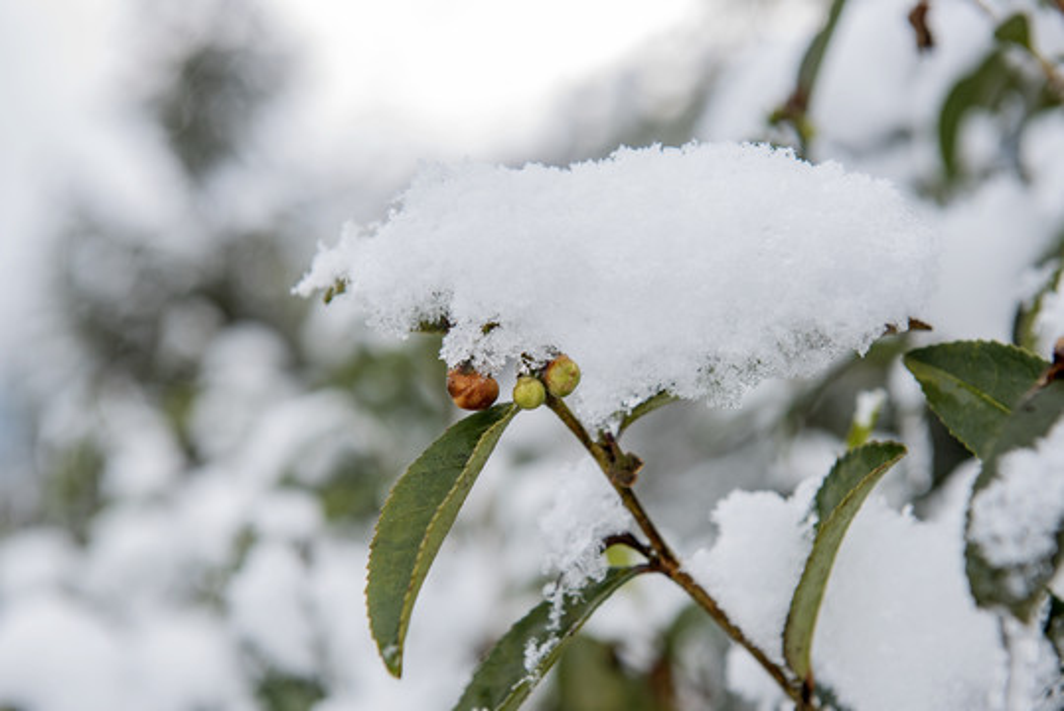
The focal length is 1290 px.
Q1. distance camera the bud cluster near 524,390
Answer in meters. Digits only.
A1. 0.277

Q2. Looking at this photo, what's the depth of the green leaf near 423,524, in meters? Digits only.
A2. 0.288

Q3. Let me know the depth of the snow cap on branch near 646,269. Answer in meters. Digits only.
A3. 0.282

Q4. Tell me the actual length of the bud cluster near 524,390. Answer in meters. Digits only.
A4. 0.029

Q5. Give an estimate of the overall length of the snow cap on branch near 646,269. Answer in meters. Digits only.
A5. 0.138

